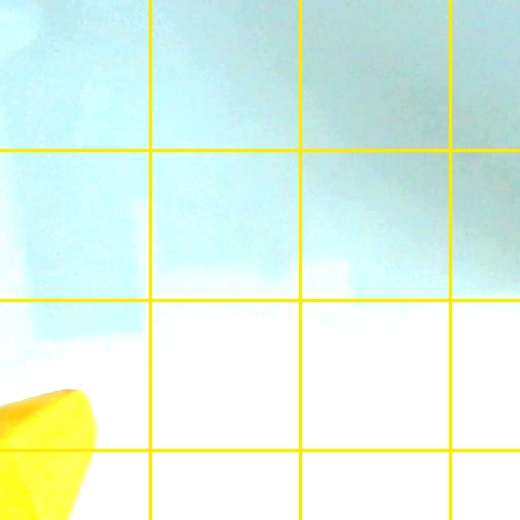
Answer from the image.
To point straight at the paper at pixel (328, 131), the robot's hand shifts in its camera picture up.
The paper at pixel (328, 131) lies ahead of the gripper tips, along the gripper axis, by 40 mm.
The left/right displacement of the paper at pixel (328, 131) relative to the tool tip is 1 mm to the right.
